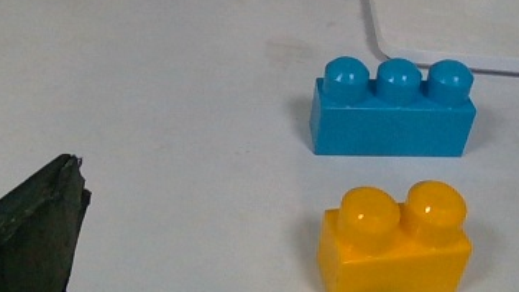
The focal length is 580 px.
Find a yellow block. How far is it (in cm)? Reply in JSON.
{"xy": [387, 252], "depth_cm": 25.7}
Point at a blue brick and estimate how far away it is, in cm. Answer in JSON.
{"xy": [394, 112], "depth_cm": 34.8}
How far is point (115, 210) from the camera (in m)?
0.323
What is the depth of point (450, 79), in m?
0.348
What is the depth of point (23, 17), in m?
0.497
